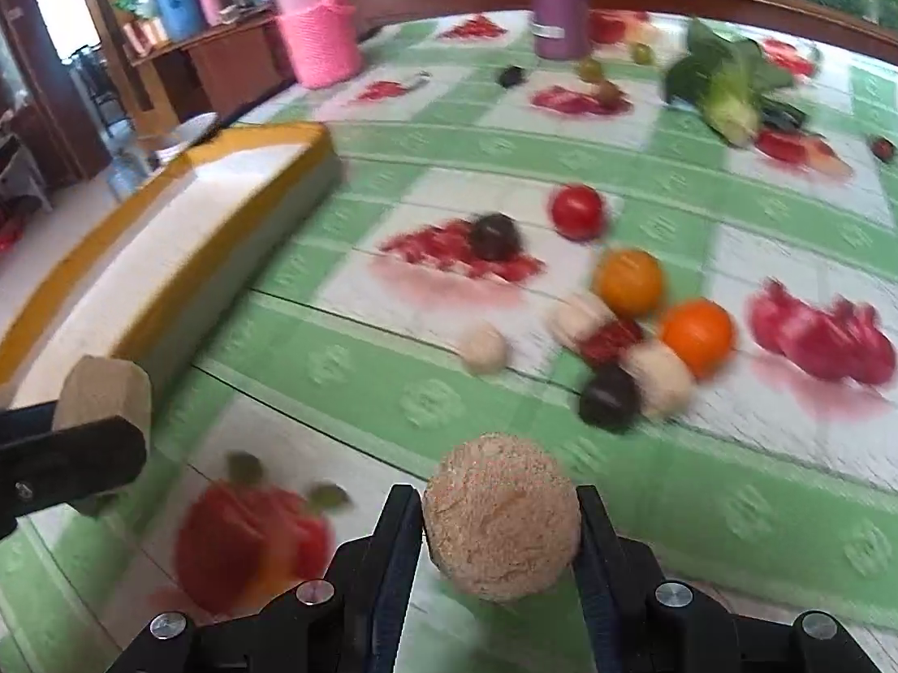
[request] How wide is the round tan slice, for grasping purposes?
[reply] 3.3 centimetres or so.
